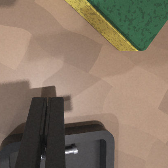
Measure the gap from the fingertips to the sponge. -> about 89mm
